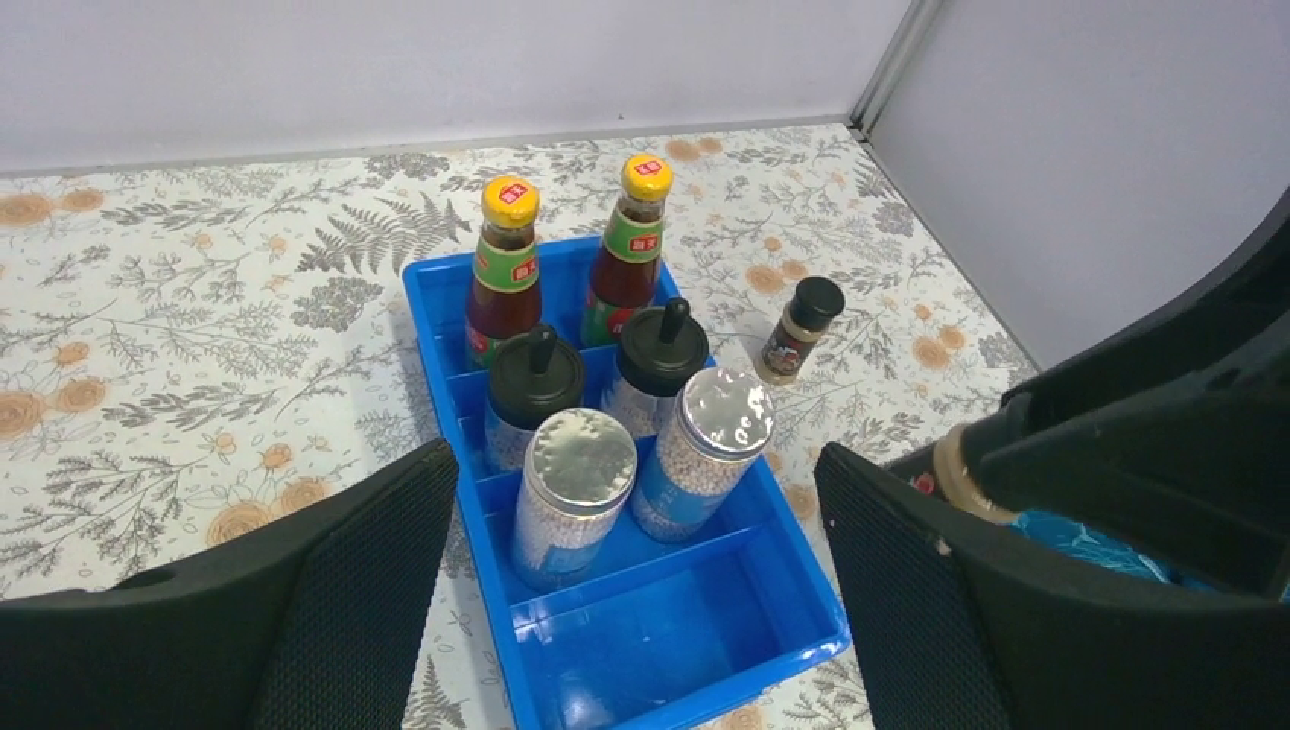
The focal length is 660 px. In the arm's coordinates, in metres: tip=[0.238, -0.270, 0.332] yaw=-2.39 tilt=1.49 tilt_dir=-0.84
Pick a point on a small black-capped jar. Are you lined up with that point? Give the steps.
Small black-capped jar: at (534, 371)
Going straight down, the gripper lands at: (535, 692)
Gap right in the picture ≈ -0.025 m
Gap up in the picture ≈ 0.163 m
Picture right, in the arm's axes = (cos(yaw), sin(yaw)) = (cos(-2.39), sin(-2.39)) = (-0.731, -0.683)
Picture up, in the arm's axes = (-sin(yaw), cos(yaw)) = (0.683, -0.731)
Move = gap right · picture right + gap up · picture up = -0.025 · (-0.731, -0.683) + 0.163 · (0.683, -0.731) = (0.130, -0.102) m
Goal = tip + move = (0.238, -0.270) + (0.130, -0.102) = (0.368, -0.372) m
Distance to move = √(0.130² + (-0.102)²) = 0.165 m
Lined up (within 0.02 m)? 0.165 ≥ 0.02, so no
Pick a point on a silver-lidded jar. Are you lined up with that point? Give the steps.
Silver-lidded jar: at (714, 437)
Going straight down, the gripper lands at: (535, 692)
Gap right in the picture ≈ 0.076 m
Gap up in the picture ≈ 0.109 m
Picture right, in the arm's axes = (cos(yaw), sin(yaw)) = (cos(-2.39), sin(-2.39)) = (-0.731, -0.683)
Picture up, in the arm's axes = (-sin(yaw), cos(yaw)) = (0.683, -0.731)
Move = gap right · picture right + gap up · picture up = 0.076 · (-0.731, -0.683) + 0.109 · (0.683, -0.731) = (0.019, -0.132) m
Goal = tip + move = (0.238, -0.270) + (0.019, -0.132) = (0.257, -0.402) m
Distance to move = √(0.019² + (-0.132)²) = 0.133 m
Lined up (within 0.02 m)? 0.133 ≥ 0.02, so no
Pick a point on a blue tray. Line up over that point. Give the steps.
Blue tray: at (695, 619)
Going straight down, the gripper lands at: (535, 692)
Gap right in the picture ≈ 0.106 m
Gap up in the picture ≈ 0.050 m
Picture right, in the arm's axes = (cos(yaw), sin(yaw)) = (cos(-2.39), sin(-2.39)) = (-0.731, -0.683)
Picture up, in the arm's axes = (-sin(yaw), cos(yaw)) = (0.683, -0.731)
Move = gap right · picture right + gap up · picture up = 0.106 · (-0.731, -0.683) + 0.050 · (0.683, -0.731) = (-0.043, -0.109) m
Goal = tip + move = (0.238, -0.270) + (-0.043, -0.109) = (0.195, -0.379) m
Distance to move = √((-0.043)² + (-0.109)²) = 0.117 m
Lined up before the move (within 0.02 m)? 0.117 ≥ 0.02, so no
